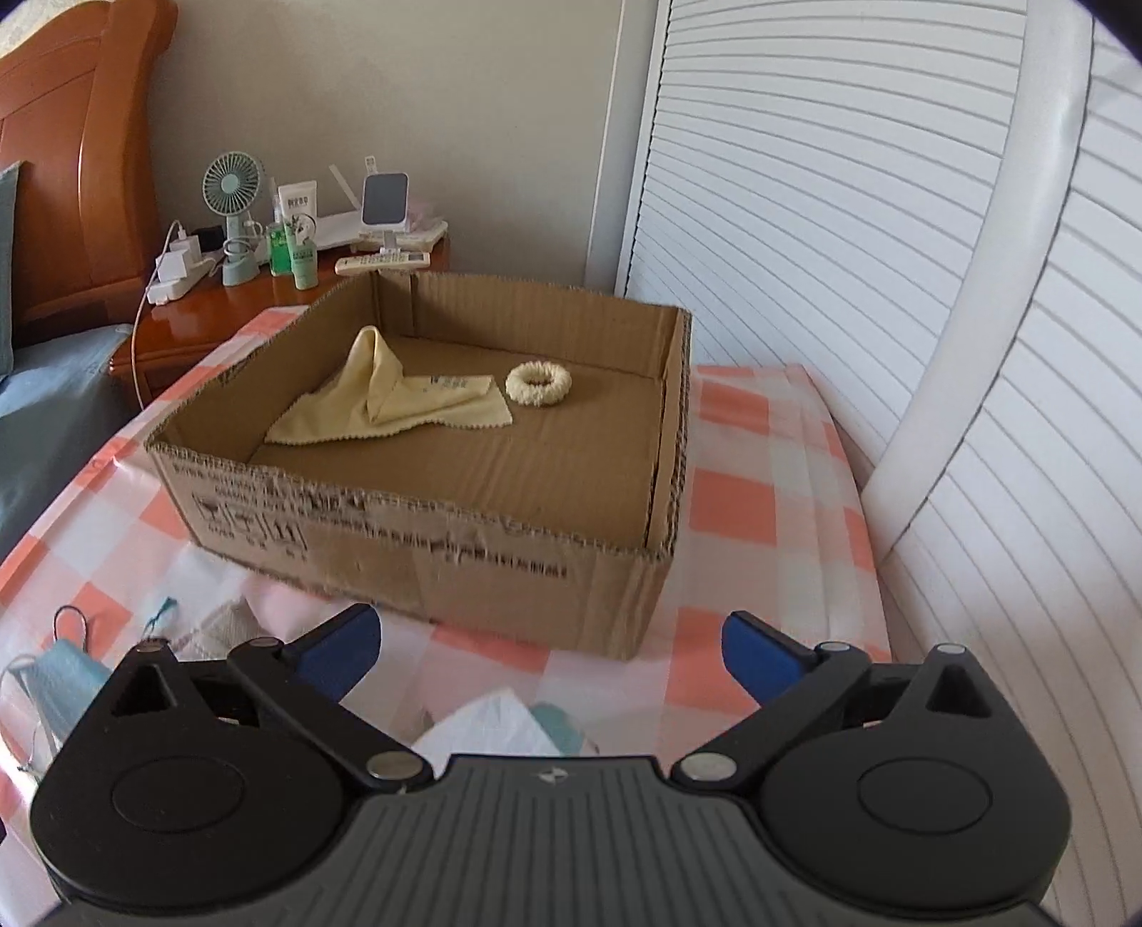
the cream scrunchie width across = 4.4 cm.
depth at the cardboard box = 19.3 cm.
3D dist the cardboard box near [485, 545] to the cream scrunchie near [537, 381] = 20.3 cm.
